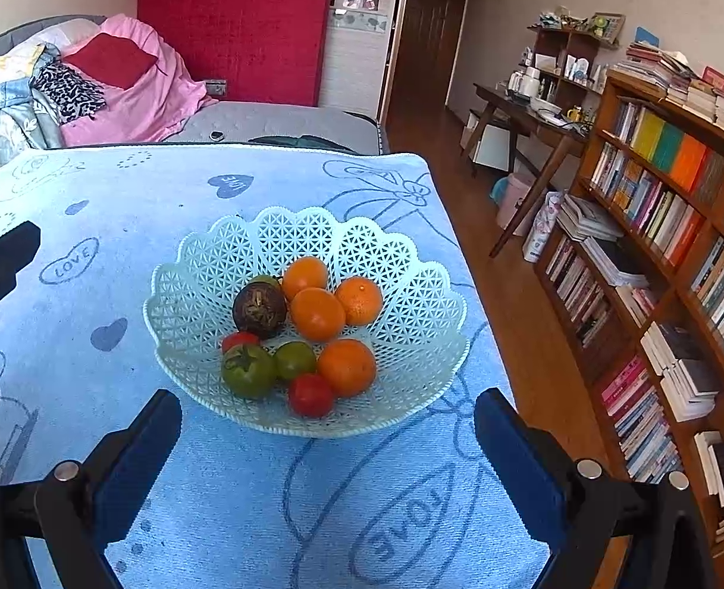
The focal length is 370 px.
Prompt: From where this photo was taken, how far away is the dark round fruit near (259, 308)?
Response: 9.6 in.

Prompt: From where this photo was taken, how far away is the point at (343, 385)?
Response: 8.8 in.

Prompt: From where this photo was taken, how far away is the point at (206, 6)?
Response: 84.7 in.

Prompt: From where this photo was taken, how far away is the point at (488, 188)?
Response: 103.3 in.

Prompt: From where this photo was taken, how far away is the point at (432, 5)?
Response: 156.6 in.

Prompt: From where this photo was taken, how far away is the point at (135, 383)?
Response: 8.7 in.

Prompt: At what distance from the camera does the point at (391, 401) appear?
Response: Close to 8.7 in.

